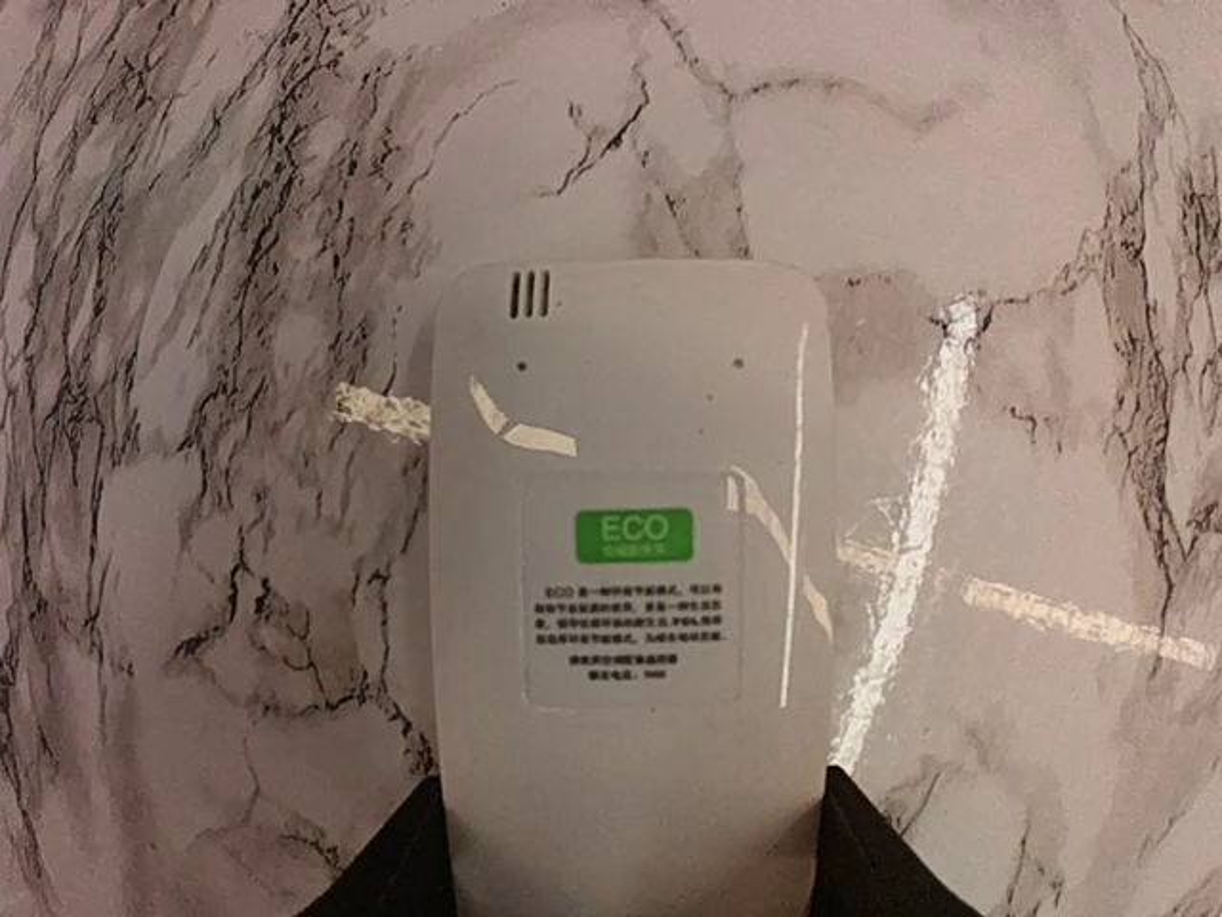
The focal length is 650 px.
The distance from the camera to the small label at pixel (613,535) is 80 mm.
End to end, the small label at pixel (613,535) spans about 15 mm.
